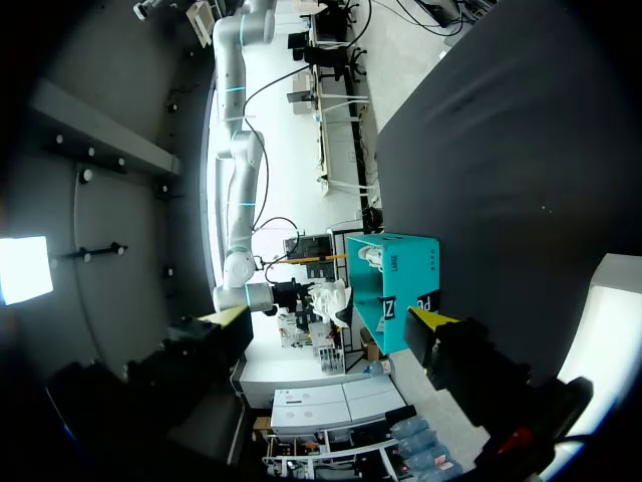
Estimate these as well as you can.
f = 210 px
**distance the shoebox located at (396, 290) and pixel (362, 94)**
3.22 m

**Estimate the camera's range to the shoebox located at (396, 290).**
0.46 m

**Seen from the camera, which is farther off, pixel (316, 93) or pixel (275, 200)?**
pixel (275, 200)

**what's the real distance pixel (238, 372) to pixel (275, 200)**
3.12 m

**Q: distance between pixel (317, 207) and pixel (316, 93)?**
1.77 m

